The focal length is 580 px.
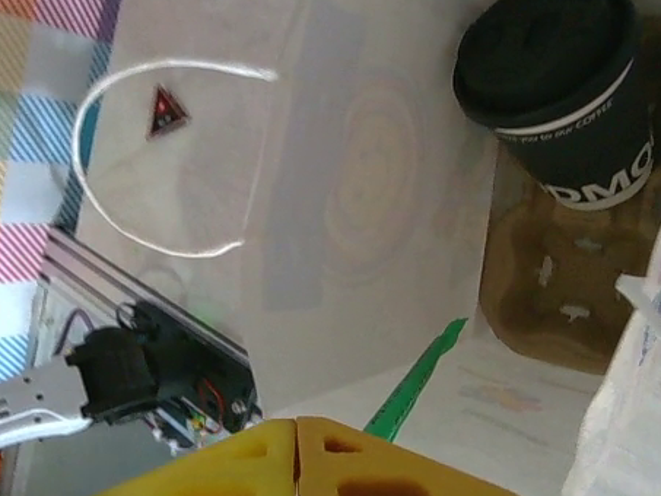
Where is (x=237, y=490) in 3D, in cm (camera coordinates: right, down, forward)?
(-1.2, 3.0, 7.1)

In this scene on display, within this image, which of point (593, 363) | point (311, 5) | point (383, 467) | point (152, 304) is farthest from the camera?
point (152, 304)

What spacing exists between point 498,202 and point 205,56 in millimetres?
363

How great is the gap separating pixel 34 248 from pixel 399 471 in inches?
32.25

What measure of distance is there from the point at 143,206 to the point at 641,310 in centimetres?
59.5

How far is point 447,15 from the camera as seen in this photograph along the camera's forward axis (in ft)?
0.996

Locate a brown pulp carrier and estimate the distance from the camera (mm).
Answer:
[556, 305], 412 mm

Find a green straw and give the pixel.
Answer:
(416, 378)

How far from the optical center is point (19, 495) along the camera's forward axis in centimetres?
86.1

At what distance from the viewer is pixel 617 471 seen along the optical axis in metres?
0.405

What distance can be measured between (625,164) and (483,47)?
0.331ft

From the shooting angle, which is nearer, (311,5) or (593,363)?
(311,5)

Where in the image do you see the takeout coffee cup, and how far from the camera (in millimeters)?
(549, 72), 267 millimeters

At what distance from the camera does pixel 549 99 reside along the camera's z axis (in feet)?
0.897

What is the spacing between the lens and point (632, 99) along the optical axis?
28.9cm

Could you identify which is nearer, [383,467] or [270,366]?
[383,467]

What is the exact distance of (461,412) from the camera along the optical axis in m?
0.263

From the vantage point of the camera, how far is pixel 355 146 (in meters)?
0.270

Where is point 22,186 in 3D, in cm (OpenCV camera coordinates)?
(-40.6, -8.2, 72.3)

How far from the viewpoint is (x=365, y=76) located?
26.3cm
